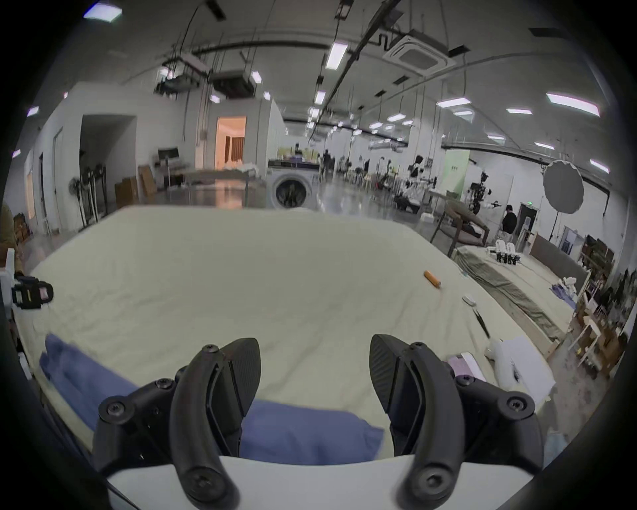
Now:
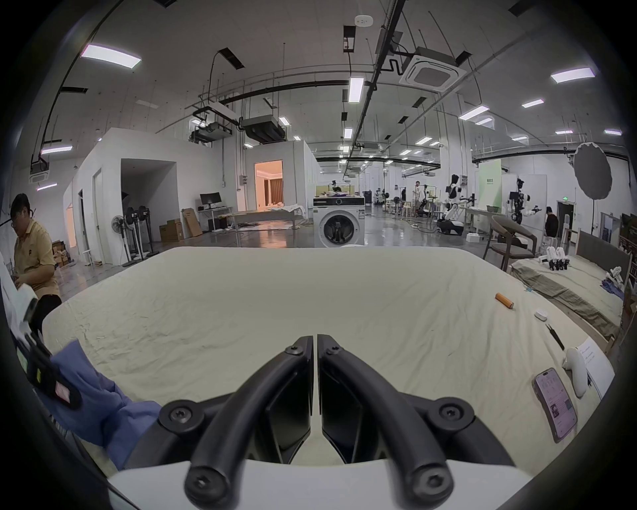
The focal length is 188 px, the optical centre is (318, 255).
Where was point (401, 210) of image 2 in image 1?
[361, 181]
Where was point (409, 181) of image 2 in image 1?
[375, 154]
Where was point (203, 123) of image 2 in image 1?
[171, 73]
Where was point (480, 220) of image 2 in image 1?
[438, 203]
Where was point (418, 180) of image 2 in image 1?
[383, 155]
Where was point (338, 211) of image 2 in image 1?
[292, 174]
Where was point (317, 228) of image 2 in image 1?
[269, 190]
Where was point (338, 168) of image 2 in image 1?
[304, 132]
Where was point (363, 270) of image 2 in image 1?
[297, 234]
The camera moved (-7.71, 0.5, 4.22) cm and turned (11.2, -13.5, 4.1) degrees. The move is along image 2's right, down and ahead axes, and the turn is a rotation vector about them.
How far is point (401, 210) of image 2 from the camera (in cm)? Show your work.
Same point in image 1: (361, 181)
Lens distortion: small
With the camera's turn undone = (361, 181) rotated by (-11.2, 13.5, -4.1) degrees = (403, 212)
Shift in x = 403 - 401 = 2 px, too small to triangulate
Depth by eye ~ 720.6 cm
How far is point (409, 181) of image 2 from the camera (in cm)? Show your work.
Same point in image 1: (375, 154)
Lens distortion: too large to triangulate
Depth by eye ~ 707.5 cm
